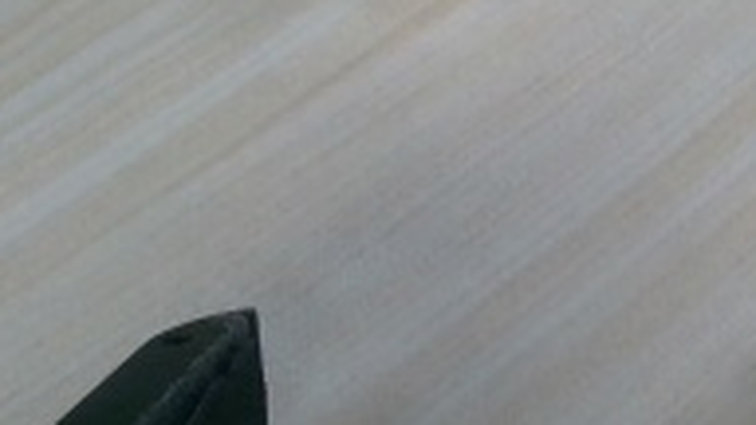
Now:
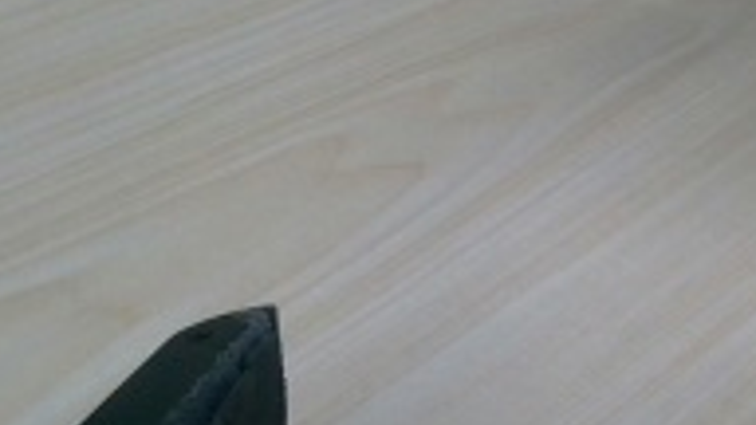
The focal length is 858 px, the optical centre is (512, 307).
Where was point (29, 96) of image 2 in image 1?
out of view
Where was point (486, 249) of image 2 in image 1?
out of view
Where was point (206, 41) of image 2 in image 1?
out of view
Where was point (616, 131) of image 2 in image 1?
out of view
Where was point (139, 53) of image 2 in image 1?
out of view
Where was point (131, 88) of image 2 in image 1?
out of view
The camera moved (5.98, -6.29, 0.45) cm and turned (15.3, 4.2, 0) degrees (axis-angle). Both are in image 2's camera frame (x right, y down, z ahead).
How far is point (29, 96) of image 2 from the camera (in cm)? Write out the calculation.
In image 1: out of view, so can't triangulate
Depth ≈ 23.1 cm
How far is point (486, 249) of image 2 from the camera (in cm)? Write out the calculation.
In image 1: out of view, so can't triangulate
Depth ≈ 21.5 cm
